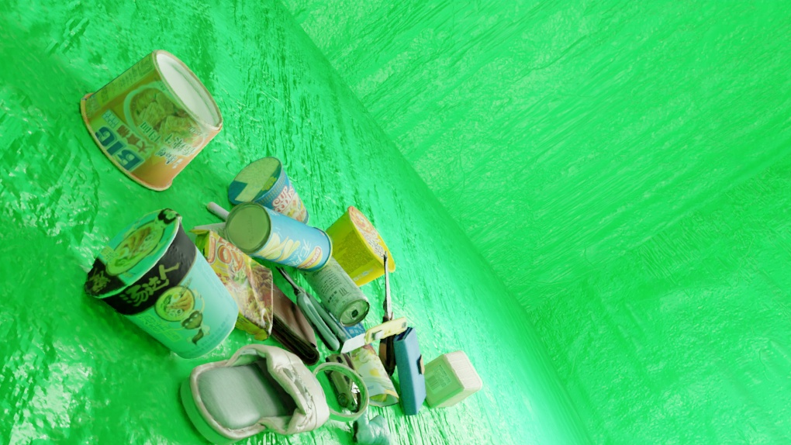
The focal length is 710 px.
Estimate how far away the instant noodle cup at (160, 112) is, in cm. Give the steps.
Opposite edges: (85, 95), (172, 183)
True size parallel to the image plane ≈ 15.4 cm
Size in pixels = √((172 − 85)² + (183 − 95)²) = 124 px
Distance = focal length × true size ÷ size in pixels = 710 × 15.4 ÷ 124 = 88.2 cm
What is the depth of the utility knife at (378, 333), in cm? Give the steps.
Opposite edges: (342, 346), (407, 322)
True size parallel to the image plane ≈ 10.8 cm
Size in pixels = √((407 − 342)² + (346 − 322)²) = 69 px
Distance = focal length × true size ÷ size in pixels = 710 × 10.8 ÷ 69 = 111.1 cm
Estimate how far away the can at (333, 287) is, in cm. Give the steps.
Opposite edges: (316, 270), (360, 322)
True size parallel to the image plane ≈ 10.7 cm
Size in pixels = √((360 − 316)² + (322 − 270)²) = 68 px
Distance = focal length × true size ÷ size in pixels = 710 × 10.7 ÷ 68 = 111.7 cm
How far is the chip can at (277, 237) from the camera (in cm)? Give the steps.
Opposite edges: (226, 218), (329, 260)
True size parallel to the image plane ≈ 15.6 cm
Size in pixels = √((329 − 226)² + (260 − 218)²) = 111 px
Distance = focal length × true size ÷ size in pixels = 710 × 15.6 ÷ 111 = 99.8 cm
